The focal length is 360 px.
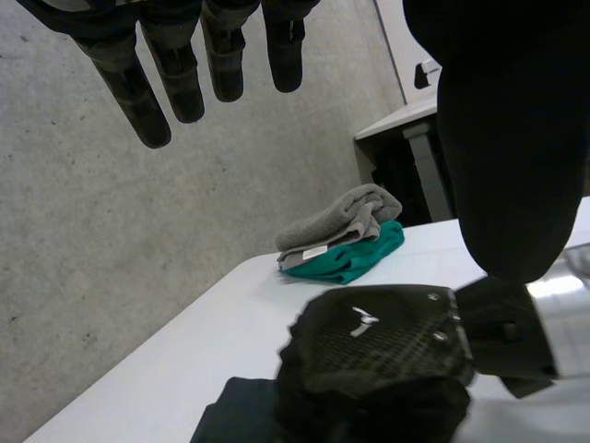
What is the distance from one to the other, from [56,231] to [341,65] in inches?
60.38

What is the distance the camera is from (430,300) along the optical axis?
8.58 inches

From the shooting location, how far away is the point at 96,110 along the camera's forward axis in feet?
2.38

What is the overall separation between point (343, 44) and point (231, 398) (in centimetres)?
183.0

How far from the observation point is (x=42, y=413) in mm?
566

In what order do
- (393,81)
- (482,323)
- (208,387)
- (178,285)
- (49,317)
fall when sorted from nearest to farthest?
(482,323) < (208,387) < (49,317) < (178,285) < (393,81)

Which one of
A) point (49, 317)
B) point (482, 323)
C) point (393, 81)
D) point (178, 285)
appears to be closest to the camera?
point (482, 323)

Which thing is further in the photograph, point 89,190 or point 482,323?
point 89,190

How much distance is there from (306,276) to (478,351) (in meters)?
0.48

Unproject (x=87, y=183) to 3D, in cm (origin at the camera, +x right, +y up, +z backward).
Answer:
(-39.7, 7.9, -68.4)

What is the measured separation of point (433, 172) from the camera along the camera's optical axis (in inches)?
62.75

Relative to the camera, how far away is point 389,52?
2478 mm

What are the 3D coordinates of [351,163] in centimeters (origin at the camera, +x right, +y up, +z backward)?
(25.8, 28.1, -167.7)

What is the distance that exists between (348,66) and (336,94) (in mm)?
278

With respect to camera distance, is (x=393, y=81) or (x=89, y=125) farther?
(x=393, y=81)

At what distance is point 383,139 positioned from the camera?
1.87 m

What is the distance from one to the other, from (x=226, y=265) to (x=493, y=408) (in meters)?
0.73

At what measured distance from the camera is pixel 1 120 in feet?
1.94

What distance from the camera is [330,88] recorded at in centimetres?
162.3

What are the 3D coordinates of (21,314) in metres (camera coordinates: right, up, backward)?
(-0.433, -0.142, -0.566)

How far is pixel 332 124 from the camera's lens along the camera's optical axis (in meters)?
1.58

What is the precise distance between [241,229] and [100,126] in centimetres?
42.6
